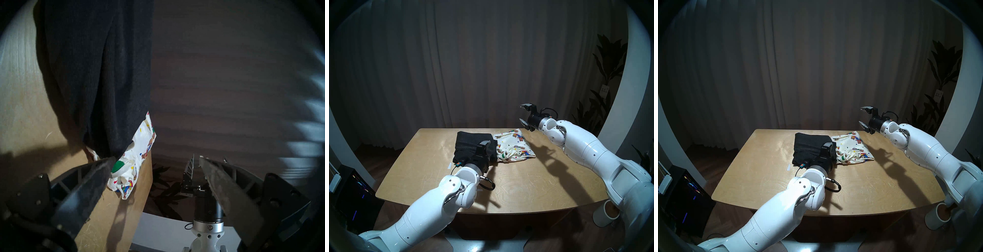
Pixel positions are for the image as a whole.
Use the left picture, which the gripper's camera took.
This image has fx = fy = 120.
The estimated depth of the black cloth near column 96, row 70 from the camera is 4.6 inches.
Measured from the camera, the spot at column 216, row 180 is 3.4 inches away.
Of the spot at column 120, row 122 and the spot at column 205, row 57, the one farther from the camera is the spot at column 205, row 57.
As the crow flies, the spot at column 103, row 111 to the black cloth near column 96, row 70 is 1.6 inches.
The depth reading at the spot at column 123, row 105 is 5.9 inches.
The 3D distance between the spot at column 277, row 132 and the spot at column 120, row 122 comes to 53.1 inches.
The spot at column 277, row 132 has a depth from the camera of 36.7 inches.
